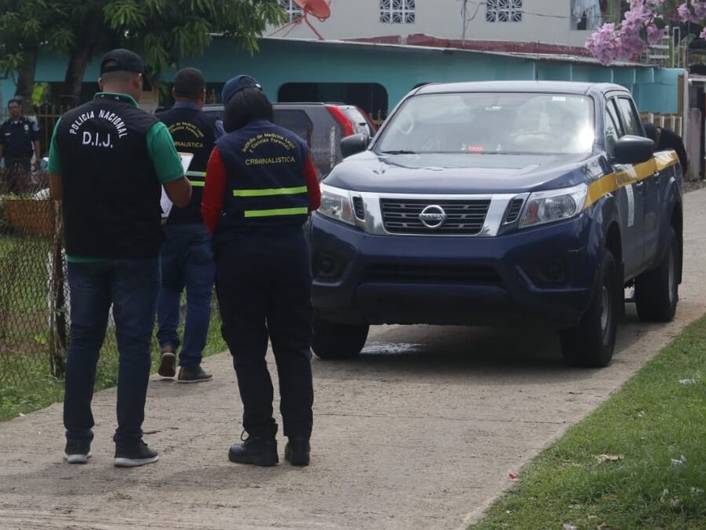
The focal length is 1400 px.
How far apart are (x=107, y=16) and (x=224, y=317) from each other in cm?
1811

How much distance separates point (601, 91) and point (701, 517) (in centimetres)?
549

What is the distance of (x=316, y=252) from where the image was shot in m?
8.90

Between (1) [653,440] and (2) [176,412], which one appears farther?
(2) [176,412]

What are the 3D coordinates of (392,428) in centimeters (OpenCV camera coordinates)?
(20, 83, 715)

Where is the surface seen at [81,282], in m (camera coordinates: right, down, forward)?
(-1.23, 0.08, 6.30)

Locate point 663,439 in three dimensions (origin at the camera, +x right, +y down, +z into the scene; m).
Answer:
(1.42, 0.80, 6.45)

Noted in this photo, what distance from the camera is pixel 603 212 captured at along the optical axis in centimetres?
899

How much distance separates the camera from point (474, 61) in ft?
88.3

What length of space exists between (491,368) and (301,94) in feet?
74.5

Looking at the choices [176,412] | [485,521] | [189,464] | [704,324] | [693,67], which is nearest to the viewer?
[485,521]

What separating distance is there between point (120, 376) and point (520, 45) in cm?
2963

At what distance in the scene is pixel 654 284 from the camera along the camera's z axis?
1113 centimetres

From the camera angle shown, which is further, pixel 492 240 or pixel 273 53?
pixel 273 53

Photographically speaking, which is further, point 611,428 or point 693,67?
point 693,67

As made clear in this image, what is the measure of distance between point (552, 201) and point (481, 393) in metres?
1.30

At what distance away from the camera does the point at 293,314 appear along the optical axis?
20.7 ft

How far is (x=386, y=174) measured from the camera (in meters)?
8.96

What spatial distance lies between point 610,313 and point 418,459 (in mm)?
3110

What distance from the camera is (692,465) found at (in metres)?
5.62

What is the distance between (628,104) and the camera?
37.0 ft

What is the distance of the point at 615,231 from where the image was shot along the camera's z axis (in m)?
9.37

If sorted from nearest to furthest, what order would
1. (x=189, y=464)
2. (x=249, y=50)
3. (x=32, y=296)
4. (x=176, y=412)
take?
(x=189, y=464)
(x=176, y=412)
(x=32, y=296)
(x=249, y=50)
